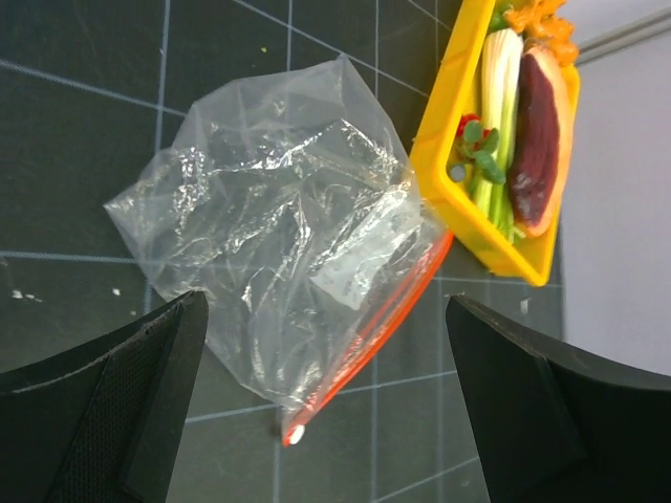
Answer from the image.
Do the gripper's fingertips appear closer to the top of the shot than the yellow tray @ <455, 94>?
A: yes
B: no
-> B: no
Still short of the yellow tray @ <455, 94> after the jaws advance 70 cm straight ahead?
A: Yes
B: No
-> B: No
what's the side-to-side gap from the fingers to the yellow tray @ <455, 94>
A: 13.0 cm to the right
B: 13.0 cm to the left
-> A: 13.0 cm to the right
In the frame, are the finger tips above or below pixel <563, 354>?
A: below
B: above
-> B: above
